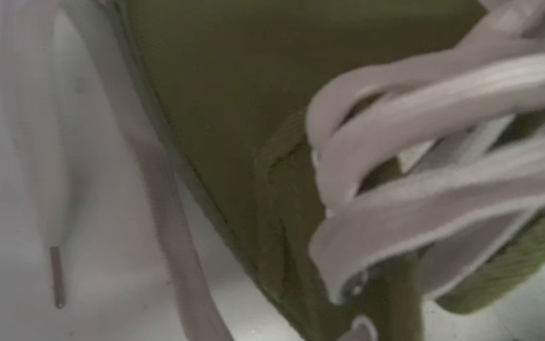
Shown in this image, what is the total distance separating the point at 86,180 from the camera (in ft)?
0.448

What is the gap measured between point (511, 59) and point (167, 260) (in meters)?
0.107

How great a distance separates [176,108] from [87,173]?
0.040 m

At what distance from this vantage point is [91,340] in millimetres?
133

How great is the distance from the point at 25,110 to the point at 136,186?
0.129ft

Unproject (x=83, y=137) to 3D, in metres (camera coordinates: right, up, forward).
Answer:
(-0.060, 0.009, 0.137)

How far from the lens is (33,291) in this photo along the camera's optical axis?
12.9 centimetres

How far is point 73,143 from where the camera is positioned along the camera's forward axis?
0.136 meters

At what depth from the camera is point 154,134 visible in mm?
139

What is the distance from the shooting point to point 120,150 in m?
0.141

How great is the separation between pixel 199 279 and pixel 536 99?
0.103 metres

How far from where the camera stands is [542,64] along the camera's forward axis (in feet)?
0.251

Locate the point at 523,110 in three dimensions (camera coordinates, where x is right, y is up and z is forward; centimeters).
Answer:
(4.2, 0.9, 7.6)

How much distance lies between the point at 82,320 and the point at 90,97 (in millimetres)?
66

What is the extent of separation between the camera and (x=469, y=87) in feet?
0.246

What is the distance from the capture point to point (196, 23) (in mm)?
123

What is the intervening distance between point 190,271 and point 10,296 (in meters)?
0.054

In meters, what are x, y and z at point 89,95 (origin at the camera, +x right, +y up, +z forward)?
(-0.059, 0.022, 0.139)
